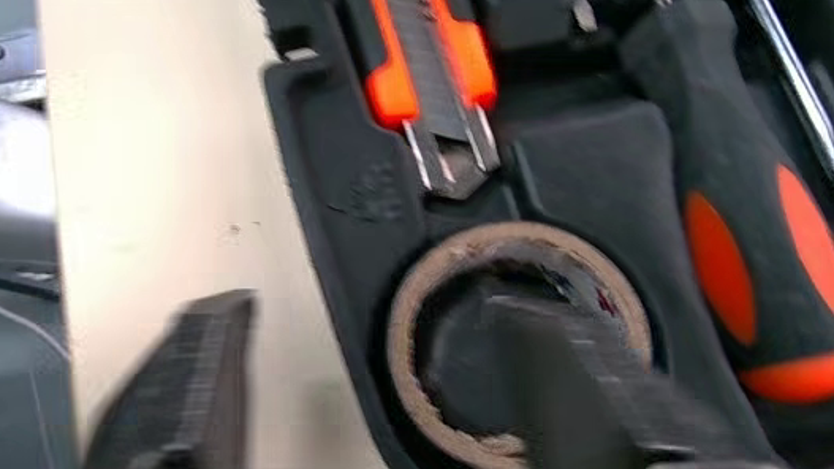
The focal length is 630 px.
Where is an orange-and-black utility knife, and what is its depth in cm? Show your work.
Pixel: (409, 16)
Edges: (363, 67), (478, 27)
Size in the image = √((478 − 363)² + (67 − 27)²) = 122 px
True size ≈ 2.9 cm
Distance from the camera = focal length × true size / size in the image = 630 × 2.9 / 122 = 15.0 cm
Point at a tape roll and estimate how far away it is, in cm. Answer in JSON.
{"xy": [581, 273], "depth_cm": 12.7}
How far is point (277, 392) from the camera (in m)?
0.140
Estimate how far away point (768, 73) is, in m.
0.148
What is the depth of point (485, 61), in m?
0.144
